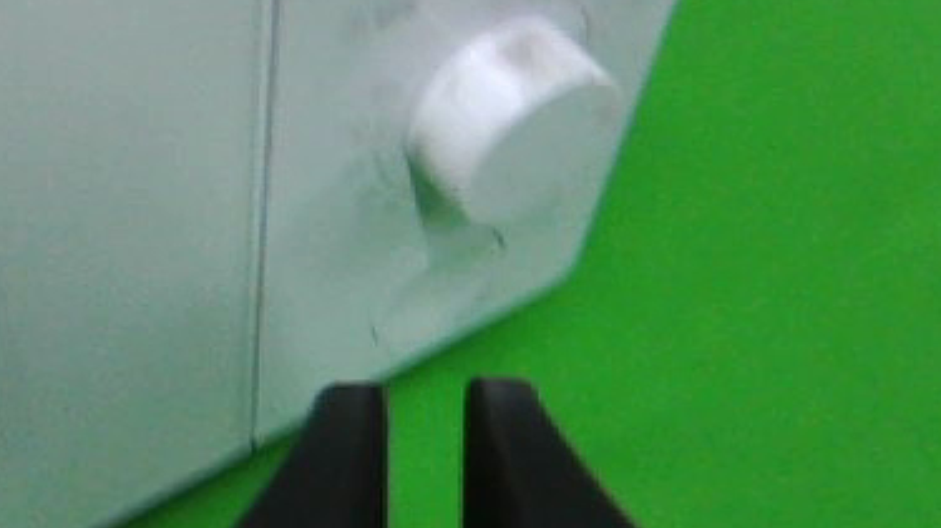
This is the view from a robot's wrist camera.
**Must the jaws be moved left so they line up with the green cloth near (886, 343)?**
Nope.

